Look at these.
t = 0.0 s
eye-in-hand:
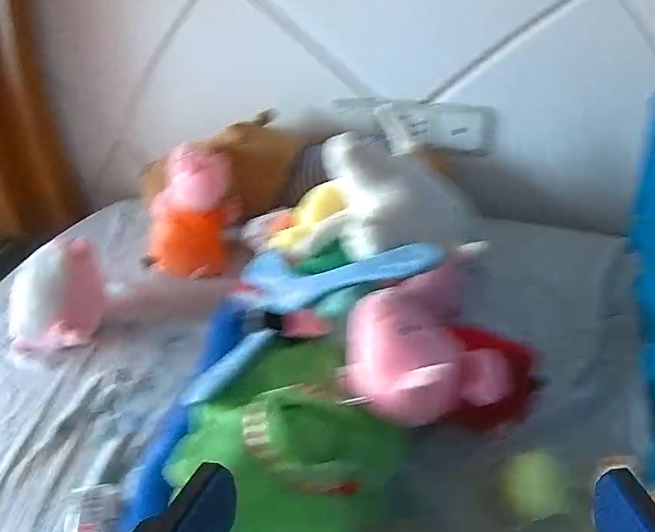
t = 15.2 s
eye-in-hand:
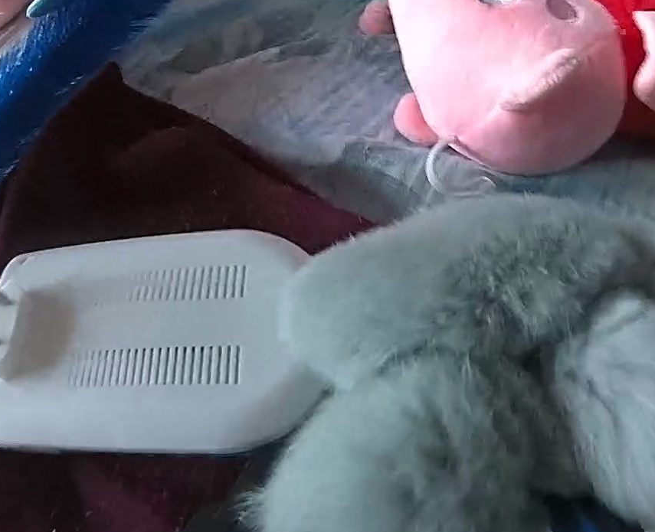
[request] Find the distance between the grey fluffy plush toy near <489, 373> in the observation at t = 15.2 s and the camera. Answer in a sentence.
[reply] The grey fluffy plush toy near <489, 373> in the observation at t = 15.2 s sits about 83 millimeters away.
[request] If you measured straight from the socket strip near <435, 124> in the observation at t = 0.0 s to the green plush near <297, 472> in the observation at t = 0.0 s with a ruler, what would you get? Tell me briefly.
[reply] Close to 595 millimeters.
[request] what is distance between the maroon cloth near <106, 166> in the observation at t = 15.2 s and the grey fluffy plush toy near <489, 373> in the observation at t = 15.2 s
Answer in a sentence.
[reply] The distance is about 165 millimeters.
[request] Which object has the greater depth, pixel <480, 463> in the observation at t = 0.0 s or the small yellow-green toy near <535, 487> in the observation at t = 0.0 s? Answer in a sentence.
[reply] Pixel <480, 463> in the observation at t = 0.0 s is farther.
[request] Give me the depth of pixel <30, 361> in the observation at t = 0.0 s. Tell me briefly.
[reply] Around 592 millimeters.
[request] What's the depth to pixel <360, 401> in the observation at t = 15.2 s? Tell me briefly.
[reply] Maybe 87 millimeters.
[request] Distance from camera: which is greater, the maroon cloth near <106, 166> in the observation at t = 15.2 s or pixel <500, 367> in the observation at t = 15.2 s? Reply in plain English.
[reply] The maroon cloth near <106, 166> in the observation at t = 15.2 s.
